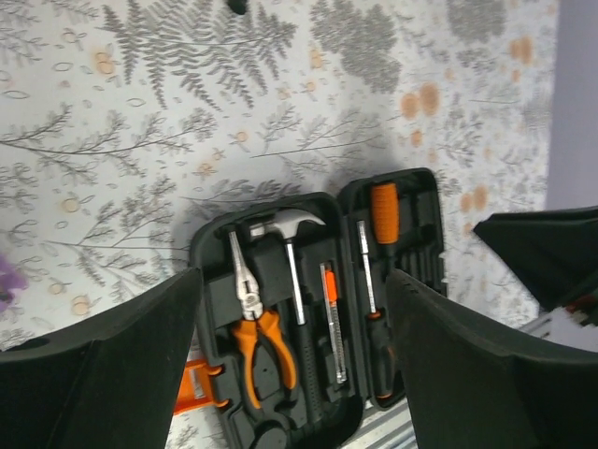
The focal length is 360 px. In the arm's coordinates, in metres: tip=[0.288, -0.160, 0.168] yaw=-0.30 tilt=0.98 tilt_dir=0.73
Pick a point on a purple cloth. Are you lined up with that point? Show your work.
Purple cloth: pixel (13, 280)
Going straight down, the gripper lands at: (169, 240)
Gap right in the picture: about -0.094 m
Gap up in the picture: about -0.017 m
Picture right, in the arm's axes = (cos(yaw), sin(yaw)) = (cos(-0.30), sin(-0.30)) = (0.955, -0.296)
Picture up, in the arm's axes = (-sin(yaw), cos(yaw)) = (0.296, 0.955)
Move = gap right * picture right + gap up * picture up = -0.094 * (0.955, -0.296) + (-0.017) * (0.296, 0.955) = (-0.095, 0.012) m
Goal = tip + move = (0.288, -0.160) + (-0.095, 0.012) = (0.193, -0.148) m
Distance to move = sqrt((-0.095)^2 + 0.012^2) = 0.096 m
Lined up (within 0.02 m)? 0.096 >= 0.02, so no
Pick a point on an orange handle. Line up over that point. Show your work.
Orange handle: pixel (268, 322)
Going straight down, the gripper lands at: (169, 240)
Gap right in the picture: about 0.071 m
Gap up in the picture: about -0.071 m
Picture right, in the arm's axes = (cos(yaw), sin(yaw)) = (cos(-0.30), sin(-0.30)) = (0.955, -0.296)
Picture up, in the arm's axes = (-sin(yaw), cos(yaw)) = (0.296, 0.955)
Move = gap right * picture right + gap up * picture up = 0.071 * (0.955, -0.296) + (-0.071) * (0.296, 0.955) = (0.047, -0.089) m
Goal = tip + move = (0.288, -0.160) + (0.047, -0.089) = (0.335, -0.249) m
Distance to move = sqrt(0.047^2 + (-0.089)^2) = 0.101 m
Lined up to begin with (within 0.02 m)? 0.101 >= 0.02, so no
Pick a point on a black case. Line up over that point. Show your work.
Black case: pixel (283, 425)
Going straight down, the gripper lands at: (169, 240)
Gap right in the picture: about 0.095 m
Gap up in the picture: about -0.179 m
Picture right, in the arm's axes = (cos(yaw), sin(yaw)) = (cos(-0.30), sin(-0.30)) = (0.955, -0.296)
Picture up, in the arm's axes = (-sin(yaw), cos(yaw)) = (0.296, 0.955)
Move = gap right * picture right + gap up * picture up = 0.095 * (0.955, -0.296) + (-0.179) * (0.296, 0.955) = (0.038, -0.199) m
Goal = tip + move = (0.288, -0.160) + (0.038, -0.199) = (0.326, -0.359) m
Distance to move = sqrt(0.038^2 + (-0.199)^2) = 0.203 m
Lined up to begin with (within 0.02 m)? 0.203 >= 0.02, so no
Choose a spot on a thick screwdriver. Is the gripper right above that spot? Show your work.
Thick screwdriver: pixel (378, 332)
Going straight down, the gripper lands at: (169, 240)
Gap right in the picture: about 0.202 m
Gap up in the picture: about -0.108 m
Picture right, in the arm's axes = (cos(yaw), sin(yaw)) = (cos(-0.30), sin(-0.30)) = (0.955, -0.296)
Picture up, in the arm's axes = (-sin(yaw), cos(yaw)) = (0.296, 0.955)
Move = gap right * picture right + gap up * picture up = 0.202 * (0.955, -0.296) + (-0.108) * (0.296, 0.955) = (0.161, -0.163) m
Goal = tip + move = (0.288, -0.160) + (0.161, -0.163) = (0.449, -0.323) m
Distance to move = sqrt(0.161^2 + (-0.163)^2) = 0.229 m
Lined up (within 0.02 m)? 0.229 >= 0.02, so no
